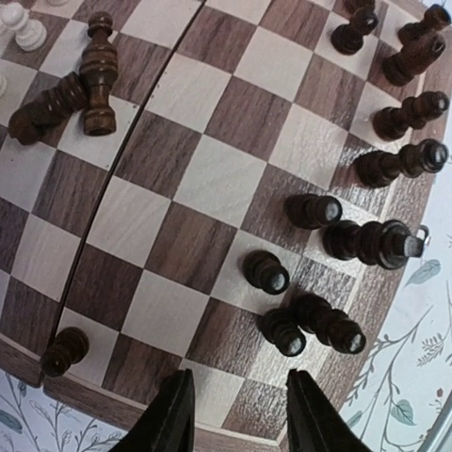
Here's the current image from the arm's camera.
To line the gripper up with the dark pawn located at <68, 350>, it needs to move 6.9 centimetres left.
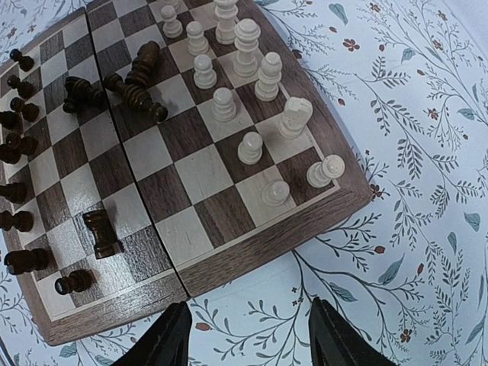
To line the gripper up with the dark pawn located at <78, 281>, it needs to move 11.4 centimetres left.
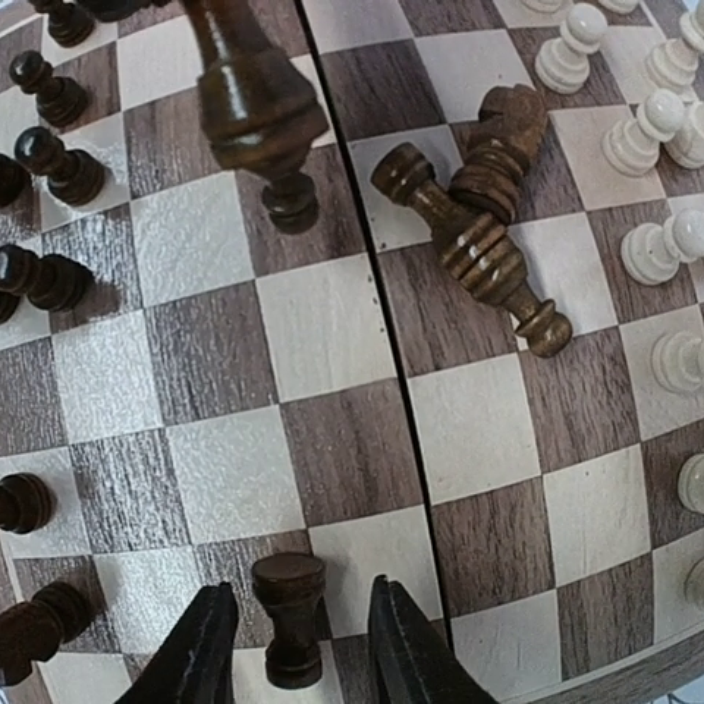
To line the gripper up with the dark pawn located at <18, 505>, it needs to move 7.2 centimetres left.
